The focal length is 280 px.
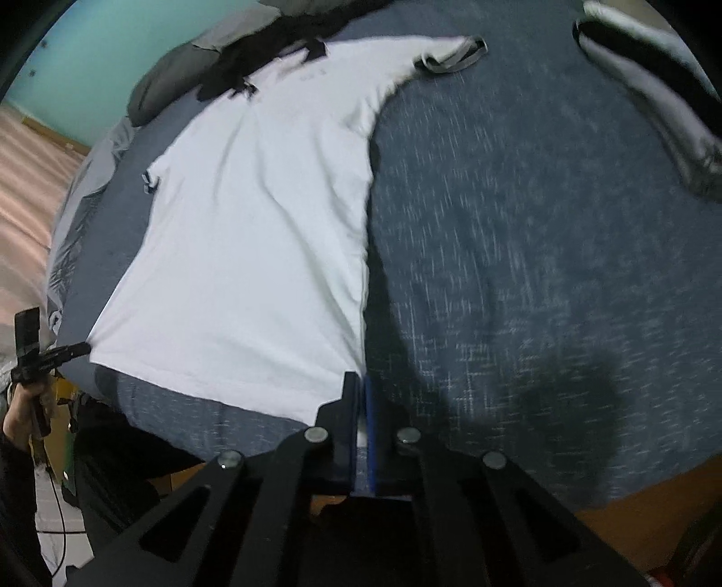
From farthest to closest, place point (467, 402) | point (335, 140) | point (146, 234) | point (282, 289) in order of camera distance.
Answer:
1. point (146, 234)
2. point (335, 140)
3. point (282, 289)
4. point (467, 402)

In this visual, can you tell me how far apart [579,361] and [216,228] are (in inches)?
14.65

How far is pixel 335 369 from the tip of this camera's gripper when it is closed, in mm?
54

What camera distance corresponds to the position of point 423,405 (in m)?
0.165

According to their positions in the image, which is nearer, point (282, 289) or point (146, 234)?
point (282, 289)

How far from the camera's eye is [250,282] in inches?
9.59

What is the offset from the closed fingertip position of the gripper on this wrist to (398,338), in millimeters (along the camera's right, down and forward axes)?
(24, -16, 56)

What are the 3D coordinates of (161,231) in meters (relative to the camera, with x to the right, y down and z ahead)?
(-0.325, -0.126, 0.358)

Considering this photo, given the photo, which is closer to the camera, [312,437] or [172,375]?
[312,437]

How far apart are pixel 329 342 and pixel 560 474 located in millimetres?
183

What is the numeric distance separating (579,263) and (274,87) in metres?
0.551

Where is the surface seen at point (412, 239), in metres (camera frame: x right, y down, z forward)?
(0.040, -0.053, 0.208)

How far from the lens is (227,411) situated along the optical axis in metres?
0.213

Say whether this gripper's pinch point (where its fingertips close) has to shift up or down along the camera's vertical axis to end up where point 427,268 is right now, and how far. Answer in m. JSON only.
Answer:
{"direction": "up", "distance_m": 0.065}

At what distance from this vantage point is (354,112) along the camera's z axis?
275 millimetres

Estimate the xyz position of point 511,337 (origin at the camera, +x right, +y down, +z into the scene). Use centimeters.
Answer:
(9.5, 1.8, 15.9)

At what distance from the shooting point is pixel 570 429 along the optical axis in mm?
125

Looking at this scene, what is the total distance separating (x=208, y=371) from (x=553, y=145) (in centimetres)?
39.4

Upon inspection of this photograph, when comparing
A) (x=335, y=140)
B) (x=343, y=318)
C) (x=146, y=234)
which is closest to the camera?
(x=343, y=318)

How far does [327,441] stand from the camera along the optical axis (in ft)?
0.258

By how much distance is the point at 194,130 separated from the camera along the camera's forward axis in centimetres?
45.7

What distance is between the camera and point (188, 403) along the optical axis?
0.234m

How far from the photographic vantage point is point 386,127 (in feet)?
0.868

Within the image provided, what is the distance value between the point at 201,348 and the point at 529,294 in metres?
0.287

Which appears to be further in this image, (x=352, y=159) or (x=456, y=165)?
(x=352, y=159)

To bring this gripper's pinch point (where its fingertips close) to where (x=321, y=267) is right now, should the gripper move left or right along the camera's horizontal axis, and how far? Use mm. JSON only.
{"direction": "left", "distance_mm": 33}

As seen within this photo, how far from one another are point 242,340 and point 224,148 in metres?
0.344
